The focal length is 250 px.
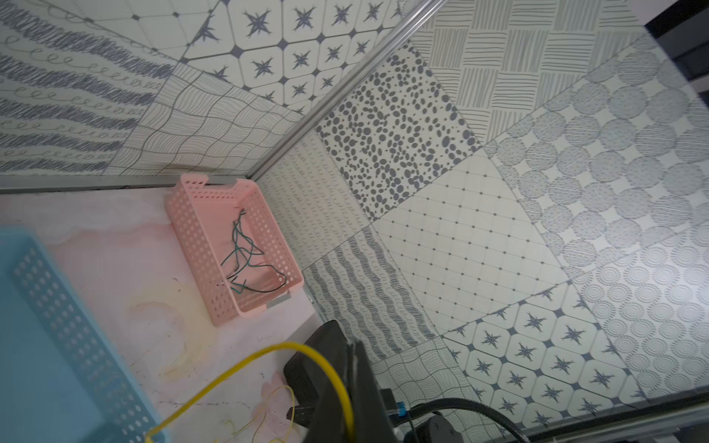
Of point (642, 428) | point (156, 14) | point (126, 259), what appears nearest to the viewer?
point (156, 14)

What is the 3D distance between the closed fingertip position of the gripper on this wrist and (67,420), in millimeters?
413

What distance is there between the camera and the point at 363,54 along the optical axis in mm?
637

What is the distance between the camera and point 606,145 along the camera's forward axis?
0.52m

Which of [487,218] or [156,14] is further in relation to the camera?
[487,218]

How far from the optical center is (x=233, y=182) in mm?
611

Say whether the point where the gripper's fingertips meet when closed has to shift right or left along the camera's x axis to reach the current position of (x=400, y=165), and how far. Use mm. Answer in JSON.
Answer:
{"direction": "right", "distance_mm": 138}

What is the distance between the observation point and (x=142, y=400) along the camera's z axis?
0.28 metres

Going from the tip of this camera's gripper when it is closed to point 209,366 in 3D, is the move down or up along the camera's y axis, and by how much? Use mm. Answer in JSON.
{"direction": "down", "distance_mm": 197}

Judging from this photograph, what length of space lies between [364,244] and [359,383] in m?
0.67

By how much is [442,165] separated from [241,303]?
56.9 cm

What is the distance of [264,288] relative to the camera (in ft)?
2.02

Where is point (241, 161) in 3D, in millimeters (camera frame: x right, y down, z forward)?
(-318, -149, 734)

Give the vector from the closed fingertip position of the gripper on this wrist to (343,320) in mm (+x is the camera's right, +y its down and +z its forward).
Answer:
(-21, 266, 708)

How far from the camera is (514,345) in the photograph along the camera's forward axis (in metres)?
0.64

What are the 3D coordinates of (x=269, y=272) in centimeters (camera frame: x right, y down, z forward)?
(-21.0, 14.0, 65.3)

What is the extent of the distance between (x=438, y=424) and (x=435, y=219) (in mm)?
425

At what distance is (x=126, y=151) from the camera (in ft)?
1.48

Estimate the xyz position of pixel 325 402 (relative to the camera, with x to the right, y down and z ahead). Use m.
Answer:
(-0.007, 0.047, 0.067)

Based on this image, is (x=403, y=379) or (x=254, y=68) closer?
(x=254, y=68)

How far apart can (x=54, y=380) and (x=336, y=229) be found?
1.915 feet

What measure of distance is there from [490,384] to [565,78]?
0.72 metres

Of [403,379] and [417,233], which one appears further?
[403,379]

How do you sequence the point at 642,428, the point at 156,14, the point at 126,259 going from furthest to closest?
the point at 642,428 > the point at 126,259 > the point at 156,14

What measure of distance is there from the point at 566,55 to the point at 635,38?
110mm

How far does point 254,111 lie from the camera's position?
0.57 metres

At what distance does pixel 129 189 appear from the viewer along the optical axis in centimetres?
47.7
